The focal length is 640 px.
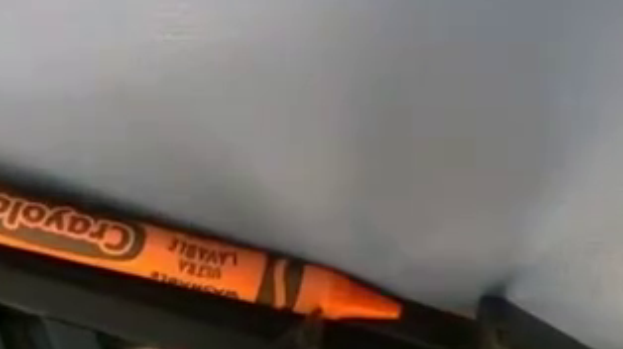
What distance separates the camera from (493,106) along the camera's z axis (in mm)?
73

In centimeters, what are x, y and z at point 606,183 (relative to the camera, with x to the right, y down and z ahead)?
(3.6, 0.1, 7.8)

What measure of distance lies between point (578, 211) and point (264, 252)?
5.0 centimetres

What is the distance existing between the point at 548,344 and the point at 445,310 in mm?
33

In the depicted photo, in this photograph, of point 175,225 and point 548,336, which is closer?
point 548,336

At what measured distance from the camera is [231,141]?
0.090 meters

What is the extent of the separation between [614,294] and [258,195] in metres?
0.056

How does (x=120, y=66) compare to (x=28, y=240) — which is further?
(x=28, y=240)

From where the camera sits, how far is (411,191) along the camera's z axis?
0.289 ft

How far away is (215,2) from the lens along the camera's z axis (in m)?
0.072

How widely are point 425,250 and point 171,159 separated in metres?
0.041

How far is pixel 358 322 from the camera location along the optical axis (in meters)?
0.113

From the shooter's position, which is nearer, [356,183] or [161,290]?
[356,183]

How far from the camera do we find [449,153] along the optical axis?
0.081 meters

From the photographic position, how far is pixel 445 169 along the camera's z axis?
0.274ft

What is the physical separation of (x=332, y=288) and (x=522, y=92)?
0.048 meters

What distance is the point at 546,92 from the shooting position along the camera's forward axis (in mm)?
70

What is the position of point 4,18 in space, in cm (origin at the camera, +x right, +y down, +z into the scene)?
(-3.9, -2.0, 8.3)

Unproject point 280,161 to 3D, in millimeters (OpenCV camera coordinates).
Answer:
(-4, -2, 90)

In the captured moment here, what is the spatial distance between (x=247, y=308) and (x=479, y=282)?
4.0 cm

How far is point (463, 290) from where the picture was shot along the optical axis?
10.5cm
